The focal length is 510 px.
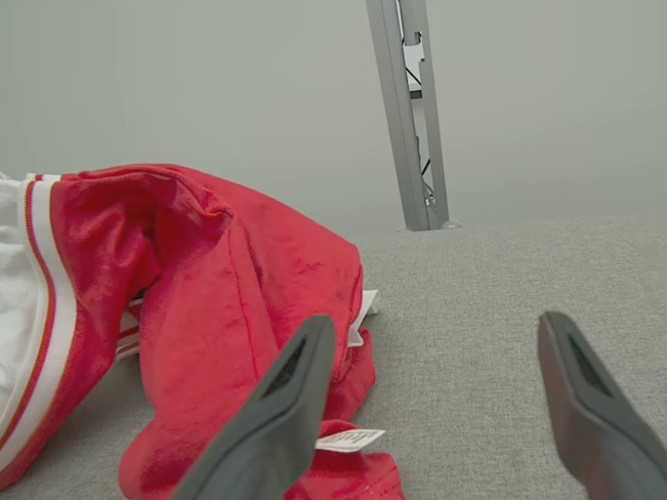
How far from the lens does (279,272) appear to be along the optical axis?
23.2 cm

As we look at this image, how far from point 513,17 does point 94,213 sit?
553mm

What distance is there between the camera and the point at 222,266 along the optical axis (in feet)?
0.73

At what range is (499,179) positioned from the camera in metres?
0.70

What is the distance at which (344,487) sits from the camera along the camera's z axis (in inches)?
7.20

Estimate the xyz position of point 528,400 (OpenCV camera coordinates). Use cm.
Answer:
(9.2, 7.1, 22.6)

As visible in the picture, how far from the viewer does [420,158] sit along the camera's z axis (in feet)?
2.37

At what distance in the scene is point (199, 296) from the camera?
0.22 metres

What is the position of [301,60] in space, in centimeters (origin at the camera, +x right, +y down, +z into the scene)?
(-3.8, -24.3, 68.8)

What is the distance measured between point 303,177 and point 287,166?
0.03m

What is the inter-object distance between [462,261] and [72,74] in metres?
0.64

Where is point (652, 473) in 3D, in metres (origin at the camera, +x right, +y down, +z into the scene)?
(0.043, 0.030, 0.060)

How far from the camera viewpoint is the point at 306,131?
0.73 metres

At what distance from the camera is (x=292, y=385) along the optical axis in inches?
3.39

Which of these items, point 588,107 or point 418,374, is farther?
point 588,107

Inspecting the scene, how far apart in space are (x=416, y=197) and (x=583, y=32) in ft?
1.00

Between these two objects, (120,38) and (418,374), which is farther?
(120,38)

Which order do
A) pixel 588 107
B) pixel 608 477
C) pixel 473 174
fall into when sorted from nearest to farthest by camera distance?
pixel 608 477 → pixel 588 107 → pixel 473 174

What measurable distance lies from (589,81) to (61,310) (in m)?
0.62

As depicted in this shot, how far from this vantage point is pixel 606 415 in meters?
0.07

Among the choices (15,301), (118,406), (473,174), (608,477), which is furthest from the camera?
(473,174)

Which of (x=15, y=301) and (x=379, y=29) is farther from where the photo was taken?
(x=379, y=29)

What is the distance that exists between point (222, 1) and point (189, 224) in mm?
524
